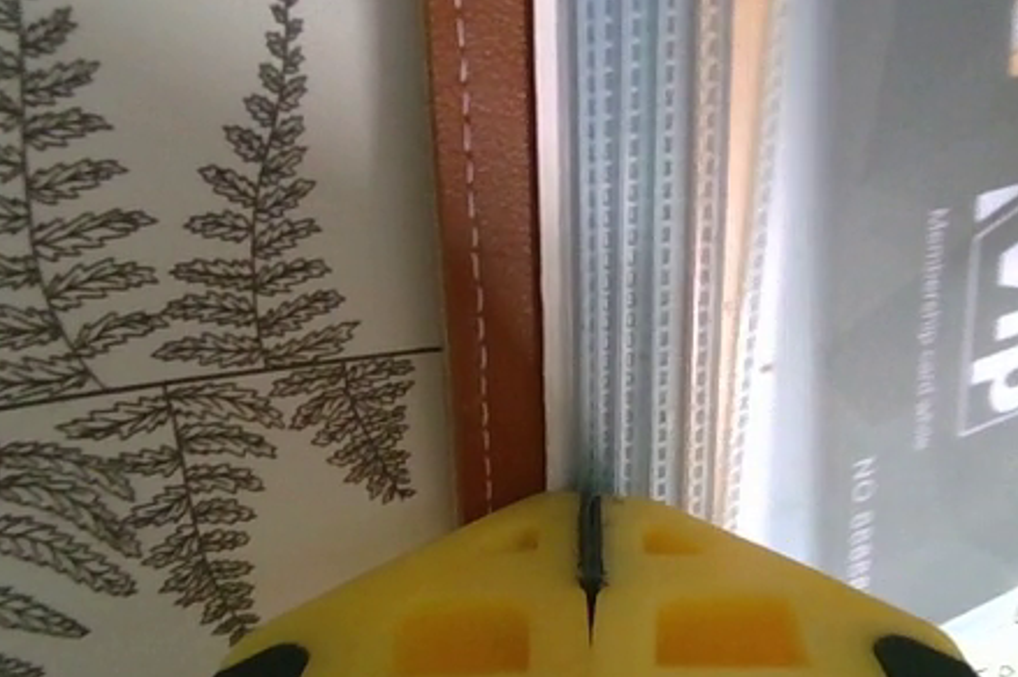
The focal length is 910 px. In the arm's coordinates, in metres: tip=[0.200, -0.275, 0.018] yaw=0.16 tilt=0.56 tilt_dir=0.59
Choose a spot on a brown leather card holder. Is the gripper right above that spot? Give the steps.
Brown leather card holder: pixel (460, 186)
Spot straight below the gripper: (559, 511)
Offset right in the picture ≈ -0.012 m
Offset up in the picture ≈ 0.038 m
Picture right, in the arm's axes = (cos(yaw), sin(yaw)) = (cos(0.16), sin(0.16)) = (0.987, 0.159)
Picture up, in the arm's axes = (-sin(yaw), cos(yaw)) = (-0.159, 0.987)
Move = offset right * picture right + offset up * picture up = -0.012 * (0.987, 0.159) + 0.038 * (-0.159, 0.987) = (-0.018, 0.036) m
New position = tip + move = (0.200, -0.275) + (-0.018, 0.036) = (0.182, -0.239) m
Distance to move = sqrt((-0.018)^2 + 0.036^2) = 0.040 m
Lined up (within 0.02 m)? 0.040 >= 0.02, so no
